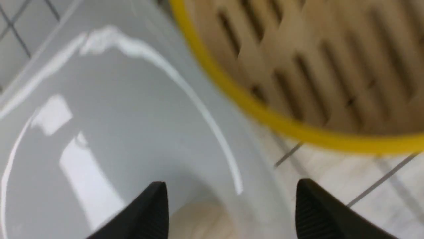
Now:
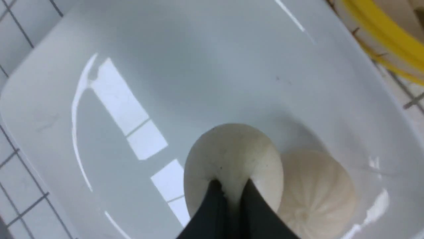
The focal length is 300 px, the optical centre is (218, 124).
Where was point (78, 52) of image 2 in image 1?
[15, 124]
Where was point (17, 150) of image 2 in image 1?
out of view
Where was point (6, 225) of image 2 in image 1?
out of view
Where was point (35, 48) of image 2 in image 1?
out of view
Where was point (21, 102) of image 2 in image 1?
out of view
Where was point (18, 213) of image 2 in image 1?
out of view
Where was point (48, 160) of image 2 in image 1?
out of view
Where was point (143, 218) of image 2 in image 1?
out of view
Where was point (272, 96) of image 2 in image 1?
[176, 147]
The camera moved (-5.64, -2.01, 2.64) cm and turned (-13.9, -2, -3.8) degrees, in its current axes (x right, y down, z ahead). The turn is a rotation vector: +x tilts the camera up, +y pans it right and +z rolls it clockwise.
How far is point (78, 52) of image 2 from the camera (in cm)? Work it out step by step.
Same point in image 1: (15, 124)
Lens distortion: small
Without the rotation = (15, 124) rotated by (13.9, 2, 3.8) degrees = (26, 37)
Disparity in x = 26 − 78 = -52 px
Pixels from centre = 26 − 218 = -192 px
Depth = (focal length × move right − pixels from centre × move ahead) / disparity = (300 × (-5.64) − (-192) × 2.64) / (-52) = (-1692 − (-506.88)) / (-52) = -1185.12 / (-52) = 22.8 cm
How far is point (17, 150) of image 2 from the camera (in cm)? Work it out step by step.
Same point in image 1: out of view, so can't triangulate
Estimated depth ≈ 27.6 cm
